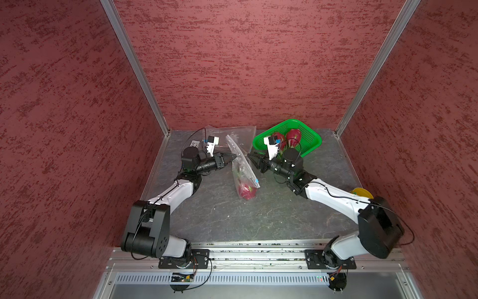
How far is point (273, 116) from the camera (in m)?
1.169
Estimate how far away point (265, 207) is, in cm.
90.4
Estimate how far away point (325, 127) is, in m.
1.251
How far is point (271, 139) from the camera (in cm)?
68.5
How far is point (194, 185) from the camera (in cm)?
66.5
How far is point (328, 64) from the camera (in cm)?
90.6
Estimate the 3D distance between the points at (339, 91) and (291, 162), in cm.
68.0
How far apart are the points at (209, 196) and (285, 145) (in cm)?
53.4
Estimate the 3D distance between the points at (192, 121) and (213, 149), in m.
0.536
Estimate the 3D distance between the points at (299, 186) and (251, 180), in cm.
21.6
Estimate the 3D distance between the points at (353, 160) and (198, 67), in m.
1.053
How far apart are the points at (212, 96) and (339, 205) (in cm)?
84.1
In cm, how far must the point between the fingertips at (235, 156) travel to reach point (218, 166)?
10.3
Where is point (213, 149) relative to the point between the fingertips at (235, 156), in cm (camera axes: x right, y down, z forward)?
-9.3, -3.0, -3.7
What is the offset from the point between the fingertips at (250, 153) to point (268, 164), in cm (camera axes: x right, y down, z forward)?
6.6, 4.3, -7.3
